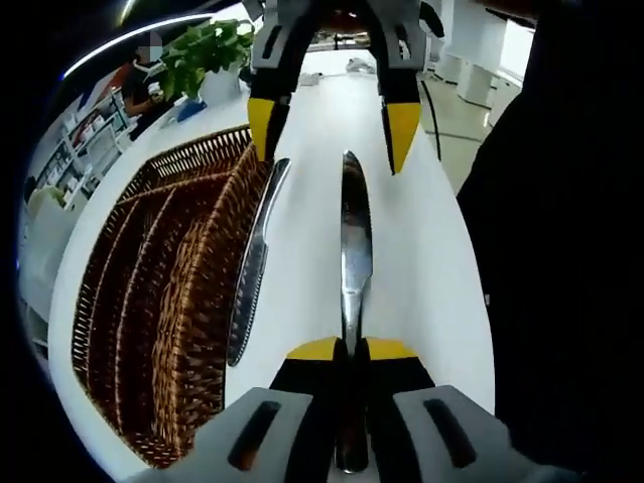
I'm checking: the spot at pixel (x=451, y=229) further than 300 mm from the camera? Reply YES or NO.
NO
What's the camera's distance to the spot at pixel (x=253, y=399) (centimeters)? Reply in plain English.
The z-distance from the camera to the spot at pixel (x=253, y=399) is 5.7 cm.
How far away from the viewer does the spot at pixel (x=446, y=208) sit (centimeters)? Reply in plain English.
From the lens, the spot at pixel (x=446, y=208) is about 18.1 cm away.
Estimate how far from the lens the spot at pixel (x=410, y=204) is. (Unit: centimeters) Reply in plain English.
Looking through the camera, the spot at pixel (x=410, y=204) is about 18.8 cm away.
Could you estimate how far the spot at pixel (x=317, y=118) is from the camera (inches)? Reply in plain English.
The estimated depth of the spot at pixel (x=317, y=118) from the camera is 12.5 in.
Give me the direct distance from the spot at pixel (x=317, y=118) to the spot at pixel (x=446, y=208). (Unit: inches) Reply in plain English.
The distance separating the spot at pixel (x=317, y=118) and the spot at pixel (x=446, y=208) is roughly 10.1 in.
